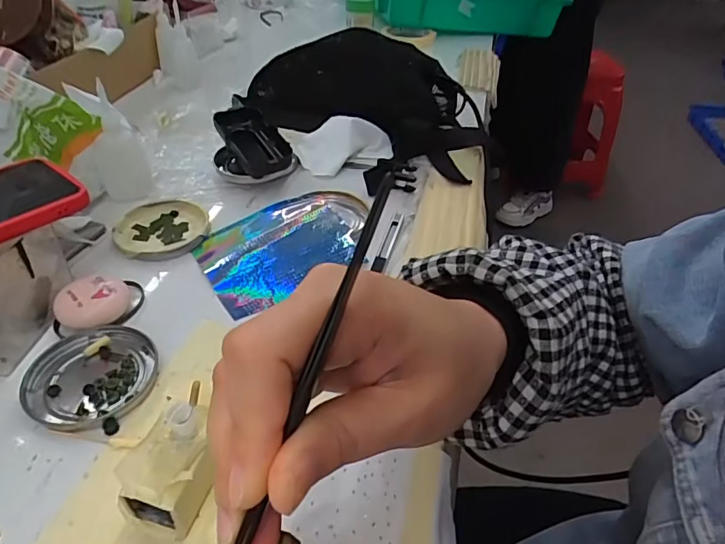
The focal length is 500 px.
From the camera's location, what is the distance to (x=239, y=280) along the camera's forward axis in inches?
15.96

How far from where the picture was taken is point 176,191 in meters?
0.50

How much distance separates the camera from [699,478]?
0.23m

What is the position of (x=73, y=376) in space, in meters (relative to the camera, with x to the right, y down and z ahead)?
(-0.191, 0.069, 0.332)

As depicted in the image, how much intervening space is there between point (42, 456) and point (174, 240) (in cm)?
20.7

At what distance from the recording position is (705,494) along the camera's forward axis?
222 millimetres

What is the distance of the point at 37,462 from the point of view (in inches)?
11.27

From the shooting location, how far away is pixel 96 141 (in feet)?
1.52

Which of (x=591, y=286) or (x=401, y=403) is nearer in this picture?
(x=401, y=403)

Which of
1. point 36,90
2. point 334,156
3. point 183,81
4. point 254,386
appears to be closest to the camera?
point 254,386

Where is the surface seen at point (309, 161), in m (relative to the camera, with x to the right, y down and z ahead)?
(-0.059, -0.122, 0.556)

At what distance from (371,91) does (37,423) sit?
1.620ft

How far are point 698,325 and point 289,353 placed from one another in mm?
243

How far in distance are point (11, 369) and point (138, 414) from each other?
101mm

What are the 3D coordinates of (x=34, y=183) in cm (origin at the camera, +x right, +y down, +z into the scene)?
(-29.3, -7.9, 44.9)

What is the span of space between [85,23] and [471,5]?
674 mm

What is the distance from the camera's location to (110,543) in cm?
25.4

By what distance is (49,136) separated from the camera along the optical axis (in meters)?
0.44

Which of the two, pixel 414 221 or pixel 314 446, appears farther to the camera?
pixel 414 221

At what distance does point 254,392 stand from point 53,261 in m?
0.31

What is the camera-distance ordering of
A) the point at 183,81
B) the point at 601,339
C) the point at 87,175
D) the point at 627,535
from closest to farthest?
the point at 601,339 → the point at 627,535 → the point at 87,175 → the point at 183,81

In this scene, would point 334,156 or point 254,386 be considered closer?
point 254,386

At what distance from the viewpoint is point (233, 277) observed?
40.7 centimetres
